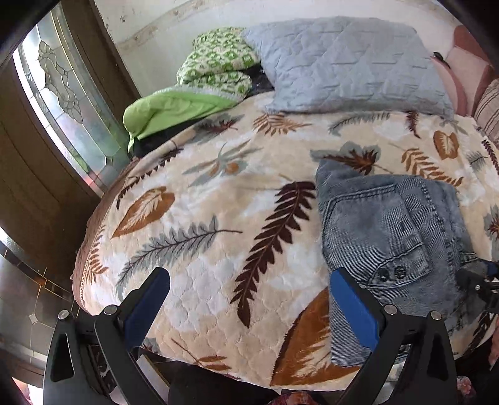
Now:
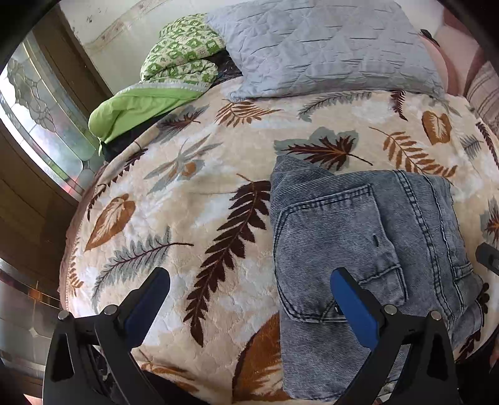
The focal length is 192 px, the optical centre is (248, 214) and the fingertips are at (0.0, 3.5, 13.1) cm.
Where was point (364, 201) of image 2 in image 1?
[391, 197]
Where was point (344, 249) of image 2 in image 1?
[379, 232]
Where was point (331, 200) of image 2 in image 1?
[367, 194]
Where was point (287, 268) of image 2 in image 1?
[337, 244]
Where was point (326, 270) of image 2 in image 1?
[368, 245]
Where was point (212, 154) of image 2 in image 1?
[253, 157]
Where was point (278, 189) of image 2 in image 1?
[325, 184]
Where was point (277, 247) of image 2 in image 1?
[326, 229]
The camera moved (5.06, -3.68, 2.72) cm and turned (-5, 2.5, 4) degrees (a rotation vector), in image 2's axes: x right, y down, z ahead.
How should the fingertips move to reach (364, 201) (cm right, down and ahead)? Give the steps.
In image 1: (391, 197)
Lens distortion: too large to triangulate
Depth ≈ 16.0 cm
Right of the camera ≈ 11.1 cm
Down from the camera ≈ -1.2 cm
Offset = (right, down, depth) − fingertips = (11.1, -1.2, 16.0) − (0.0, 3.5, 13.1) = (11.1, -4.7, 2.9) cm
Between the fingers? no
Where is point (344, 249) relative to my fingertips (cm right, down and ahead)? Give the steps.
In image 1: (379, 232)
Lens distortion: noticeable, but triangulation still works here
Corrected for the turn = (379, 232) rotated by (5, -2.5, -4) degrees = (367, 206)
Parallax in y = 206 − 249 = -43 px
Pixels from centre = 206 − 214 = -8 px
Depth = (focal length × move down − pixels from centre × move ahead) ÷ parallax = (192 × (-3.68) − (-8) × 2.72) ÷ (-43) = (-706.56 − (-21.76)) ÷ (-43) = -684.8 ÷ (-43) = 15.9 cm
Right of the camera ≈ 8.9 cm
Down from the camera ≈ 3.2 cm
Offset = (right, down, depth) − fingertips = (8.9, 3.2, 15.9) − (0.0, 3.5, 13.1) = (8.9, -0.3, 2.8) cm
Between the fingers? no
